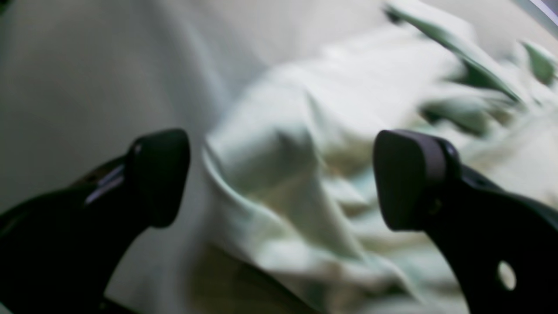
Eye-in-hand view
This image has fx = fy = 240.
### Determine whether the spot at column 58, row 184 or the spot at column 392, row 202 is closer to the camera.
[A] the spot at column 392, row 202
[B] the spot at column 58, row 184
A

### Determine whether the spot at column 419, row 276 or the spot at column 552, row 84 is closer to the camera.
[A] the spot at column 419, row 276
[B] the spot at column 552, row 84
A

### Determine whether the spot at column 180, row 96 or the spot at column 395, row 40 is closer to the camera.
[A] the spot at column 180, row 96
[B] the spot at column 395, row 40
A

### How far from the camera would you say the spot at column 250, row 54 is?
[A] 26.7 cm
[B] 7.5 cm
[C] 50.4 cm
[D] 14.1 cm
A

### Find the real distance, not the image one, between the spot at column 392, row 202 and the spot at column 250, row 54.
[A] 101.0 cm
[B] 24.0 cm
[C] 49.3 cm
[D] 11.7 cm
B

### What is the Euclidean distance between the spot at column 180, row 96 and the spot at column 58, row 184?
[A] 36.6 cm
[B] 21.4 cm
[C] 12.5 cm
C

